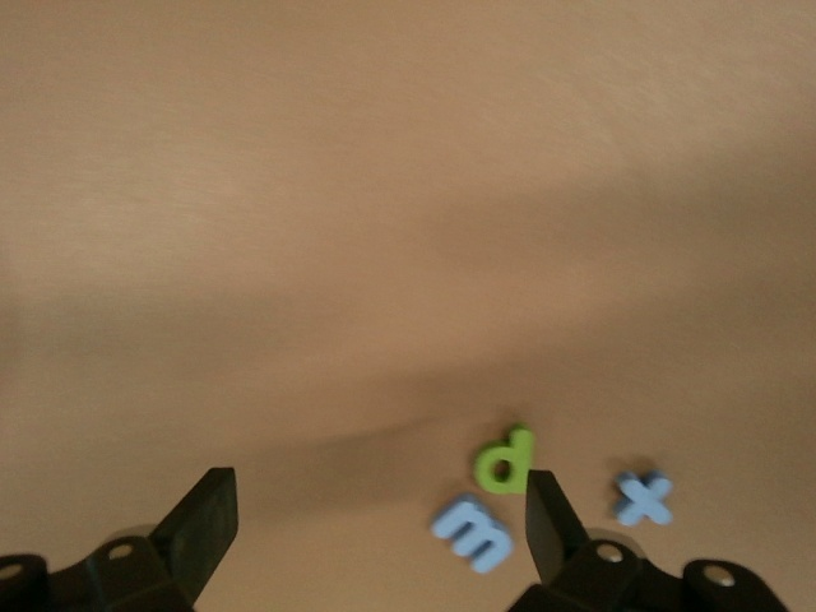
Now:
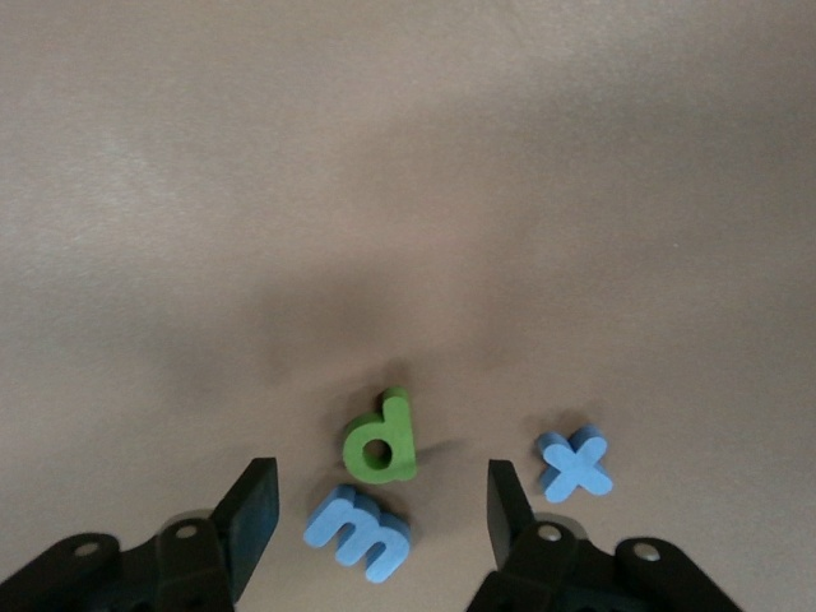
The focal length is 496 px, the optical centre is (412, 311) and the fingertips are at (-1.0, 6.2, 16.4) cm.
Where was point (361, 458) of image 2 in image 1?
[488, 473]
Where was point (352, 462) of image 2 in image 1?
[481, 475]
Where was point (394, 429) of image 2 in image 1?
[517, 453]
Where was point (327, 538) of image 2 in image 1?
[449, 532]
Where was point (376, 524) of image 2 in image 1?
[489, 525]
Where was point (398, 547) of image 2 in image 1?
[502, 546]
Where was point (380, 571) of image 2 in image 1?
[485, 564]
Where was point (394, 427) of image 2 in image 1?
[517, 452]
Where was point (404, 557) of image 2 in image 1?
[506, 555]
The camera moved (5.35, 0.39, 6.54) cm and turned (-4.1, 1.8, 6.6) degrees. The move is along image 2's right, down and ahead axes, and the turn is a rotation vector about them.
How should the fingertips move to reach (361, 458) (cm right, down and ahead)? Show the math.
Match in image 1: (488, 473)
Lens distortion: small
Corrected for the turn = (488, 473) rotated by (4.1, -1.8, -6.6) degrees = (486, 425)
Parallax in x = 486 - 361 = 125 px
Pixels from centre = 486 - 412 = 74 px
Depth = (focal length · move right - pixels from centre · move ahead) / parallax = (496 · 5.35 - 74 · 6.54) / 125 = (2653.6 - 483.96) / 125 = 2169.64 / 125 = 17.4 cm
Right of the camera = (x - centre x) · depth / focal length = (361 - 412) · 17.4 / 496 = -1.8 cm
Down from the camera = (y - centre y) · depth / focal length = (458 - 311) · 17.4 / 496 = 5.2 cm
From the fingertips = (right, down, depth) - fingertips = (-1.8, 5.2, 17.4) - (-1.0, 6.2, 16.4) = (-0.8, -1.0, 1.0) cm
Would closing now pinch that exact spot? maybe
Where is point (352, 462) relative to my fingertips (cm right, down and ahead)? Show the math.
Match in image 1: (481, 475)
Lens distortion: small
Corrected for the turn = (481, 475) rotated by (4.1, -1.8, -6.6) degrees = (480, 428)
Parallax in x = 480 - 352 = 128 px
Pixels from centre = 480 - 412 = 68 px
Depth = (focal length · move right - pixels from centre · move ahead) / parallax = (496 · 5.35 - 68 · 6.54) / 128 = (2653.6 - 444.72) / 128 = 2208.88 / 128 = 17.3 cm
Right of the camera = (x - centre x) · depth / focal length = (352 - 412) · 17.3 / 496 = -2.1 cm
Down from the camera = (y - centre y) · depth / focal length = (462 - 311) · 17.3 / 496 = 5.3 cm
From the fingertips = (right, down, depth) - fingertips = (-2.1, 5.3, 17.3) - (-1.0, 6.2, 16.4) = (-1.1, -0.9, 0.9) cm
Would closing now pinch that exact spot? maybe
